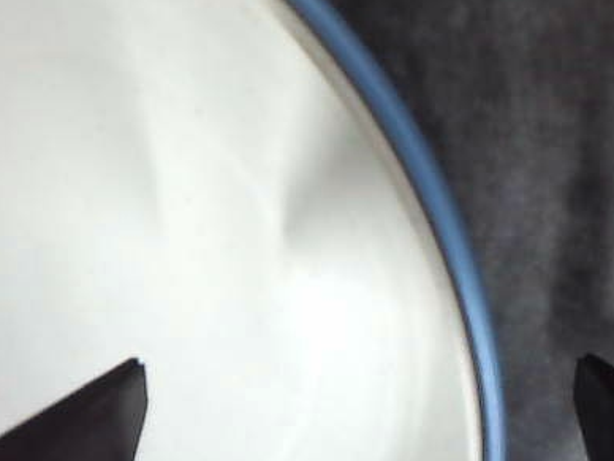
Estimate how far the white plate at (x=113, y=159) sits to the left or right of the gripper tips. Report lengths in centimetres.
Roughly 5.7 cm to the left for the white plate at (x=113, y=159).
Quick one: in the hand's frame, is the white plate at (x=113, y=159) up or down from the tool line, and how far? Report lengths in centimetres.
The up/down offset of the white plate at (x=113, y=159) from the tool axis, in the gripper frame, is 2.4 cm up.
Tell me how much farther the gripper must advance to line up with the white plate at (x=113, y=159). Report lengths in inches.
2.0 in or so.
